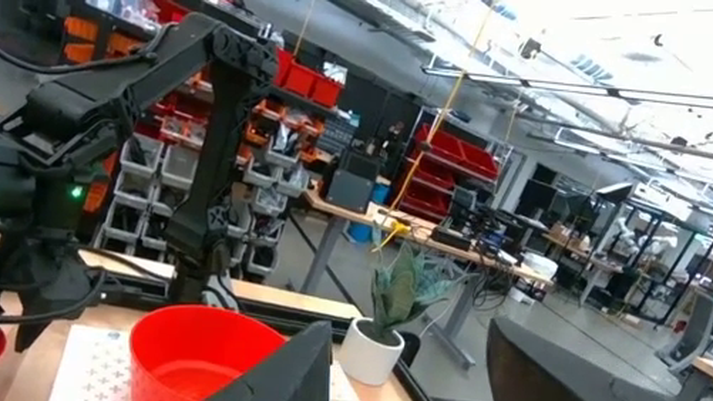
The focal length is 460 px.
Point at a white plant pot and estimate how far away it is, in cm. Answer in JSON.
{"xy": [366, 357], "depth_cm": 73.0}
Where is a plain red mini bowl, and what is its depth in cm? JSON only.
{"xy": [202, 360], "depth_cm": 35.9}
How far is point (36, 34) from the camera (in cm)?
423.0
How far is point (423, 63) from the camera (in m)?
5.367
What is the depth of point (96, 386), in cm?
29.3
